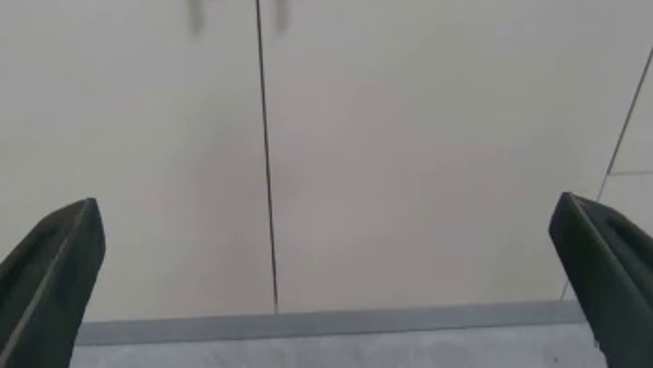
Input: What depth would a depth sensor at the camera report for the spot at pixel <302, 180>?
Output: The spot at pixel <302, 180> appears at a camera distance of 29.2 inches.
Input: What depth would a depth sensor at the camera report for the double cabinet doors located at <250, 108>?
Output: The double cabinet doors located at <250, 108> appear at a camera distance of 26.6 inches.
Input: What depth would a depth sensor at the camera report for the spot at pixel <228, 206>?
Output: The spot at pixel <228, 206> appears at a camera distance of 29.6 inches.
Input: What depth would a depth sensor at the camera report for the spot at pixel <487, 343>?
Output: The spot at pixel <487, 343> appears at a camera distance of 38.3 inches.
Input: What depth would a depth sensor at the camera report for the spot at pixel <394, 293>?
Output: The spot at pixel <394, 293> appears at a camera distance of 34.4 inches.
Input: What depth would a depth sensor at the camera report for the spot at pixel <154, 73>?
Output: The spot at pixel <154, 73> appears at a camera distance of 25.2 inches.
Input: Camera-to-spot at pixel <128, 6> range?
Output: The depth of the spot at pixel <128, 6> is 23.5 inches.
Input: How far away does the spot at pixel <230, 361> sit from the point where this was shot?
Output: The estimated depth of the spot at pixel <230, 361> from the camera is 36.9 inches.
